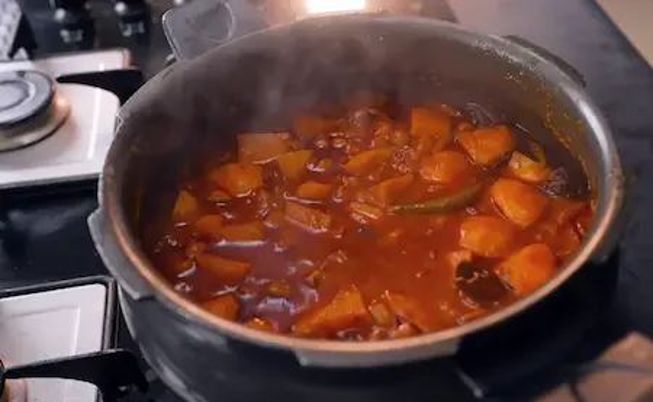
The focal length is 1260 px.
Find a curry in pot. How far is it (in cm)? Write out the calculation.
Location: (372, 227)
Edge pixels: (150, 253), (589, 205)
Span in the image = sqrt((589 - 150)^2 + (253 - 205)^2) = 442 px
Physical span: about 21.6 cm
Distance from the camera = focal length * physical span / span in the image = 1260 * 21.6 / 442 = 61.6 cm
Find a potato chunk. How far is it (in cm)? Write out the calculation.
Location: (335, 315)
Edge pixels: (295, 333), (363, 304)
Span in the image = sqrt((363 - 295)^2 + (333 - 304)^2) = 74 px
Physical span: about 3.3 cm
Distance from the camera = focal length * physical span / span in the image = 1260 * 3.3 / 74 = 56.2 cm
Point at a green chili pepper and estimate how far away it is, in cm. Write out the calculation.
Location: (441, 202)
Edge pixels: (391, 212), (479, 193)
Span in the image = sqrt((479 - 391)^2 + (212 - 193)^2) = 90 px
Physical span: about 4.5 cm
Distance from the camera = focal length * physical span / span in the image = 1260 * 4.5 / 90 = 63.0 cm
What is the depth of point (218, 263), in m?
0.595
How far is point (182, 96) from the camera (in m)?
0.610
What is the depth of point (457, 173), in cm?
64.1
